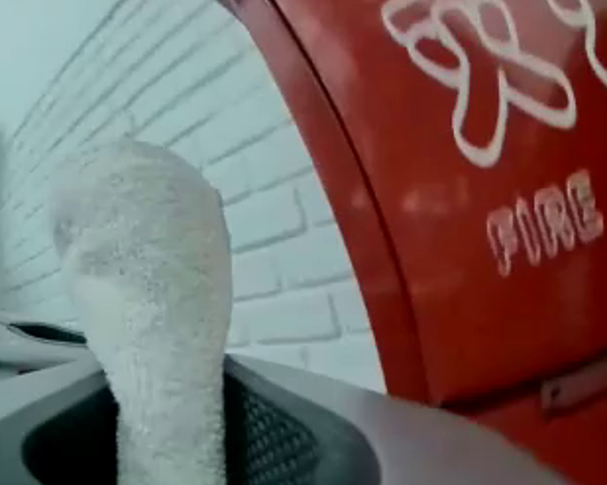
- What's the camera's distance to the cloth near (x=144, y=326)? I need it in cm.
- Roughly 6.8 cm.
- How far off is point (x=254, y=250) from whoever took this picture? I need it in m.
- I'd estimate 0.378 m.
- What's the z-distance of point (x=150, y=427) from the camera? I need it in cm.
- 6.1 cm, roughly.
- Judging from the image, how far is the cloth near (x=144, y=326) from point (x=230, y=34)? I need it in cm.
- My estimate is 42.3 cm.
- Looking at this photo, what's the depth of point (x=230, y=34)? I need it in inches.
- Approximately 13.8 in.
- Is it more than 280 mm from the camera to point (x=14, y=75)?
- yes
